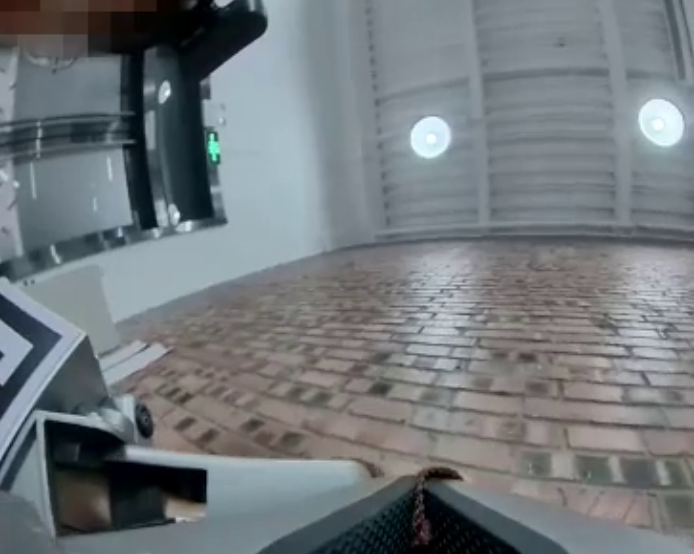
<question>Range to point <285, 107>? Measure in m. Round it.</question>
<answer>3.6</answer>
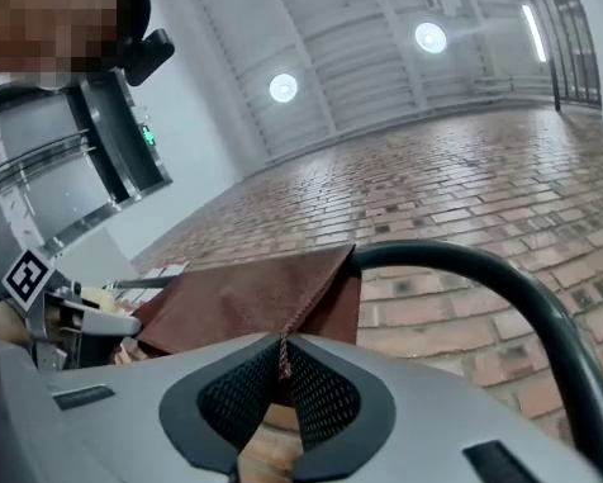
<question>Range to point <406, 115>? Measure in m. Round it.</question>
<answer>3.3</answer>
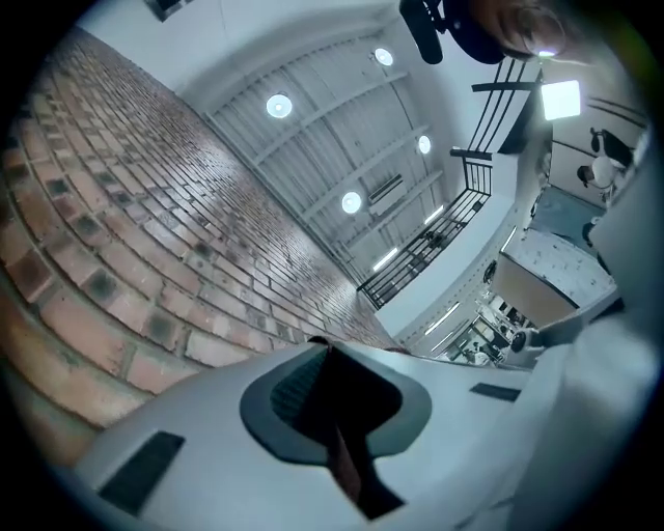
<question>Range to point <393, 292>? Measure in m. Round it.</question>
<answer>3.7</answer>
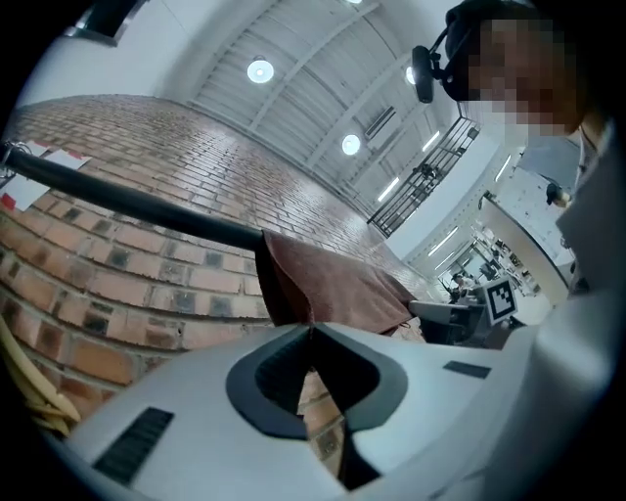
<question>Range to point <403, 204>? Measure in m. Round it.</question>
<answer>3.7</answer>
